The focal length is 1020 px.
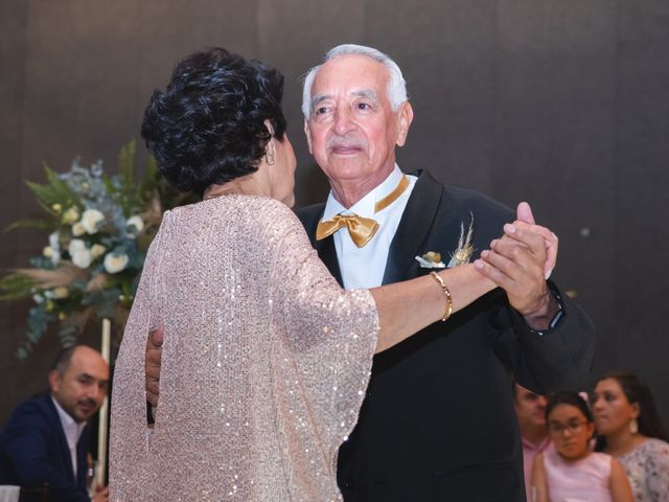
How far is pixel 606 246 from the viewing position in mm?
6047

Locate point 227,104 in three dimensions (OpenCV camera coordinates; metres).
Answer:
(-0.22, -0.31, 2.12)

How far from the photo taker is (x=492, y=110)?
634 centimetres

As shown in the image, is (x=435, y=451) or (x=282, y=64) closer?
(x=435, y=451)

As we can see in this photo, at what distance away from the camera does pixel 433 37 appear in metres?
6.50

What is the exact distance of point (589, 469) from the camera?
4.83 m

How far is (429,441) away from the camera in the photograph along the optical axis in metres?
2.46

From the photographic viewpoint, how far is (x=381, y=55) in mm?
2965

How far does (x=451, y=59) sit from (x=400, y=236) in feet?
13.1

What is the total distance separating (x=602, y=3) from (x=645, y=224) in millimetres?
1360

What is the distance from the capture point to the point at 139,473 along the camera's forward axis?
2.09m

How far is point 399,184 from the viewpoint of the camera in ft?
9.62

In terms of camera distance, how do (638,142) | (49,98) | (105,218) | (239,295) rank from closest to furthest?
(239,295) → (105,218) → (638,142) → (49,98)

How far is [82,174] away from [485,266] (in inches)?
145

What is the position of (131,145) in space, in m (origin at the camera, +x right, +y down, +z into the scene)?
(-1.05, -0.54, 5.25)

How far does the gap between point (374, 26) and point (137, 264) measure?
2628 mm

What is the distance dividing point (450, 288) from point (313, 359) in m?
0.31

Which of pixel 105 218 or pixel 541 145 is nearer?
pixel 105 218

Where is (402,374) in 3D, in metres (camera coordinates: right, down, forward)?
(0.17, 0.31, 2.51)

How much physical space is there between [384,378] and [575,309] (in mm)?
492

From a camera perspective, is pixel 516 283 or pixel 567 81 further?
pixel 567 81

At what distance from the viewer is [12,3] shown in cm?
746

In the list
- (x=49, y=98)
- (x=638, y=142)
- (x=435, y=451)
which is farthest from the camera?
(x=49, y=98)
